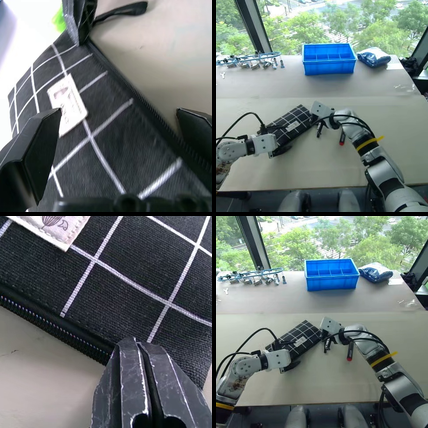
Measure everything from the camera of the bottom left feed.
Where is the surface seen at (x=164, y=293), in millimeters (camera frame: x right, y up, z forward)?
(26, 13, 107)

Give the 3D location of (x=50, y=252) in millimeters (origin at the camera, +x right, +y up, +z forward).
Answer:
(-24, 30, 103)

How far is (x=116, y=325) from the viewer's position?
0.099 meters

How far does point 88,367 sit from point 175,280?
56mm

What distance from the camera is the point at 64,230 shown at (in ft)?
0.351

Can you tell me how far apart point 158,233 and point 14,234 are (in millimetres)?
66

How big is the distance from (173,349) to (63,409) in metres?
0.051

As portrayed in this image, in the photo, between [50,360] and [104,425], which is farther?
[50,360]

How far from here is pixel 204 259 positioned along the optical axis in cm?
11.6

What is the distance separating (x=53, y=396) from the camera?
0.098 metres

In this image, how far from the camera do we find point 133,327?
0.329 ft

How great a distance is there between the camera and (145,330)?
10.1 cm

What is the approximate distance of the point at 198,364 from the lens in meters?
0.099

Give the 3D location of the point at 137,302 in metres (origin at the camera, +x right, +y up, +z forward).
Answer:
(0.014, 0.008, 0.104)

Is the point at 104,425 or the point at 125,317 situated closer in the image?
the point at 104,425

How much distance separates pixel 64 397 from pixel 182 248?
8.8cm

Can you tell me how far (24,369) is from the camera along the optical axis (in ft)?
0.329

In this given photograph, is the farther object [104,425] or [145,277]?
[145,277]

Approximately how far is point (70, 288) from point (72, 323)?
0.015 meters

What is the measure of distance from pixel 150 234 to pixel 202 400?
0.272ft

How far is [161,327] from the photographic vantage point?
10.2cm
